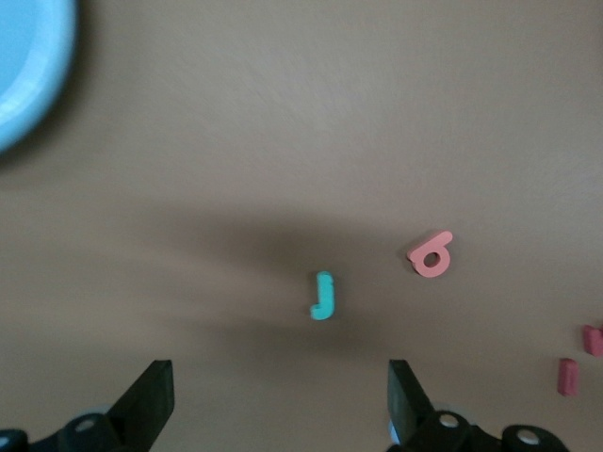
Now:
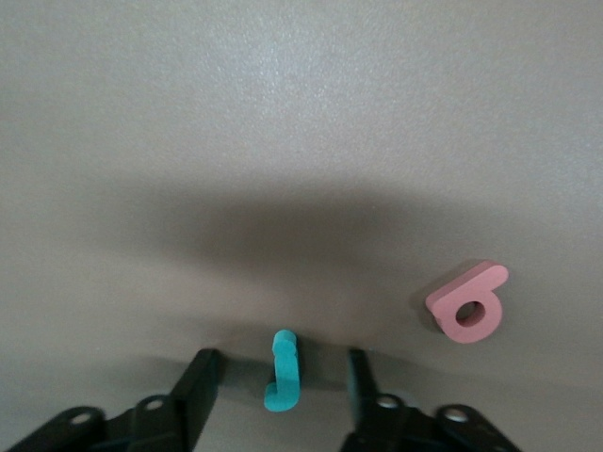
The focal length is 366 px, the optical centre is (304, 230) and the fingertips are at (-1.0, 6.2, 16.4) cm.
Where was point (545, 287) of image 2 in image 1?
[474, 243]
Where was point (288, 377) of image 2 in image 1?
[327, 297]
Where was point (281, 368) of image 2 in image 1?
[322, 293]
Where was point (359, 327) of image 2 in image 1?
[368, 269]
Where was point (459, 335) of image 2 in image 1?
[426, 272]
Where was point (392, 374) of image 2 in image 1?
[388, 297]
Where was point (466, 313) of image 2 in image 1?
[430, 259]
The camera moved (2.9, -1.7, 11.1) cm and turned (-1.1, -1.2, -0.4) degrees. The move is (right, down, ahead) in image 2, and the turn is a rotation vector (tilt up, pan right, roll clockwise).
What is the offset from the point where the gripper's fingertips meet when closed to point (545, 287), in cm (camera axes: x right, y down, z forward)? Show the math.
In image 1: (474, 243)
Lens distortion: small
With the camera's turn undone = (474, 243) rotated by (1.1, 1.2, 0.4) degrees = (483, 237)
Parallax in x = 483 - 545 = -62 px
Pixels from centre = 483 - 304 = 179 px
Depth = (focal length · move right - pixels from centre · move ahead) / parallax = (366 · 2.9 - 179 · 11.1) / (-62) = (1061.4 - 1986.9) / (-62) = -925.5 / (-62) = 14.9 cm
Right of the camera = (x - centre x) · depth / focal length = (545 - 304) · 14.9 / 366 = 9.8 cm
Down from the camera = (y - centre y) · depth / focal length = (287 - 230) · 14.9 / 366 = 2.3 cm
From the fingertips = (right, down, depth) - fingertips = (9.8, 2.3, 14.9) - (-1.0, 6.2, 16.4) = (10.8, -3.9, -1.5) cm
If I closed now, would that point be between the fingertips? no
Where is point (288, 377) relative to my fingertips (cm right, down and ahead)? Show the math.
In image 1: (327, 297)
Lens distortion: small
With the camera's turn undone = (327, 297) rotated by (1.1, 1.2, 0.4) degrees = (334, 290)
Parallax in y = 290 - 377 = -87 px
Pixels from centre = 290 - 230 = 60 px
Depth = (focal length · move down - pixels from centre · move ahead) / parallax = (366 · (-1.7) - 60 · 11.1) / (-87) = (-622.2 - 666) / (-87) = -1288.2 / (-87) = 14.8 cm
Right of the camera = (x - centre x) · depth / focal length = (288 - 304) · 14.8 / 366 = -0.6 cm
Down from the camera = (y - centre y) · depth / focal length = (377 - 230) · 14.8 / 366 = 5.9 cm
From the fingertips = (right, down, depth) - fingertips = (-0.6, 5.9, 14.8) - (-1.0, 6.2, 16.4) = (0.4, -0.3, -1.6) cm
If I closed now, would that point be between the fingertips? yes
